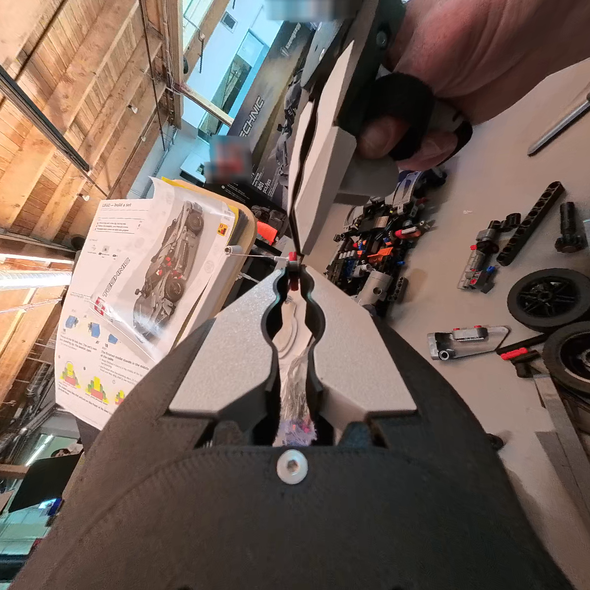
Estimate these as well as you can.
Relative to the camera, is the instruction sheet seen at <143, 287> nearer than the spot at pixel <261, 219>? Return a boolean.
True
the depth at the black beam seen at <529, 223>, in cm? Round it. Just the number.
20
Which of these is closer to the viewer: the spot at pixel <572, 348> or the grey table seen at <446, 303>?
spot at pixel <572, 348>
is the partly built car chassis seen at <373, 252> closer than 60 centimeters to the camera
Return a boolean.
True
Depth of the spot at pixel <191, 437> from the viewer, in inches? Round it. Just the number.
2
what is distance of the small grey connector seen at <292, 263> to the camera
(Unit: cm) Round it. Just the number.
14
